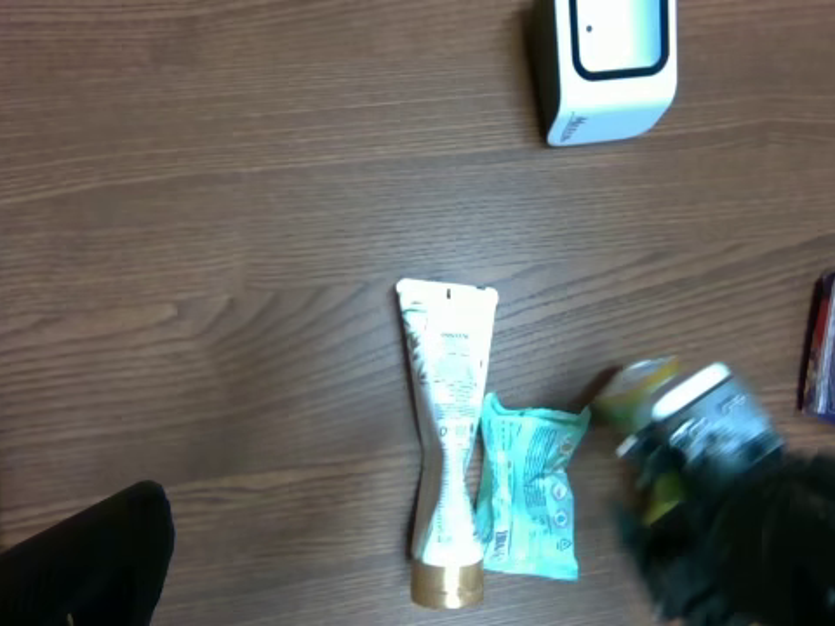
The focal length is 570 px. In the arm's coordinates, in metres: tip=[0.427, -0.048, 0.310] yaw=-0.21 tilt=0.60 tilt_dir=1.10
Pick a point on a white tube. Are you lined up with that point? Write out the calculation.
White tube: at (446, 310)
Spot straight below the gripper: (379, 412)
Offset right in the image ≈ 0.043 m
Offset up in the image ≈ 0.072 m
Image right, in the arm's axes = (cos(yaw), sin(yaw)) = (cos(-0.21), sin(-0.21)) = (0.978, -0.208)
Image up, in the arm's axes = (-sin(yaw), cos(yaw)) = (0.208, 0.978)
Move = offset right * image right + offset up * image up = 0.043 * (0.978, -0.208) + 0.072 * (0.208, 0.978) = (0.057, 0.061) m
New position = tip + move = (0.427, -0.048) + (0.057, 0.061) = (0.484, 0.013) m
Length of the move = sqrt(0.057^2 + 0.061^2) = 0.083 m
Lined up (within 0.02 m)? 0.083 >= 0.02, so no
